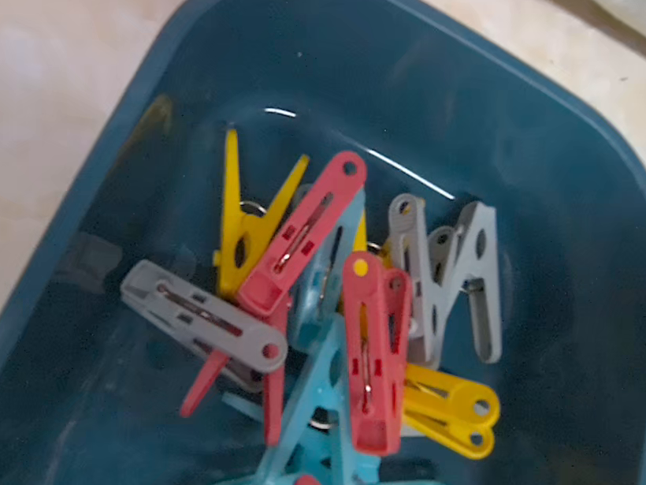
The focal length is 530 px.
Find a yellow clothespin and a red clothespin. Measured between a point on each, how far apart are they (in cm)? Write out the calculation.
Yellow clothespin: pixel (448, 404), depth ≈ 16.1 cm
Red clothespin: pixel (375, 289), depth ≈ 15.7 cm
Difference across the image ≈ 4.0 cm
Depth difference = 16.1 - 15.7 = 0.4 cm
Straight-line distance = sqrt(difference across the image^2 + depth difference^2) = sqrt(4.0^2 + 0.4^2) = 4.0 cm
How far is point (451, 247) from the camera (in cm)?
19.9
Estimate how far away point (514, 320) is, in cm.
20.5
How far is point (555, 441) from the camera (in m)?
0.171
